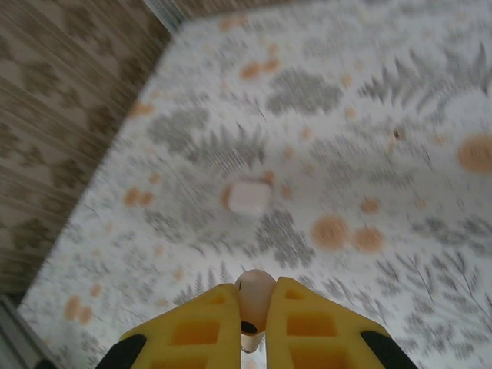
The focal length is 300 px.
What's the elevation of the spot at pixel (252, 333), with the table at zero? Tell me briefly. The spot at pixel (252, 333) is 24.9 cm above the table.
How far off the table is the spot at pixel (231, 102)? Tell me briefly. Measured up from the table, the spot at pixel (231, 102) is at 0.0 cm.
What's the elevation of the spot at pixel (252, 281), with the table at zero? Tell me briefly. Measured up from the table, the spot at pixel (252, 281) is at 25.1 cm.
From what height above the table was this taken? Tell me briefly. The lens's height over the table is 33.1 cm.
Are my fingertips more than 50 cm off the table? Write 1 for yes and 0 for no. 0
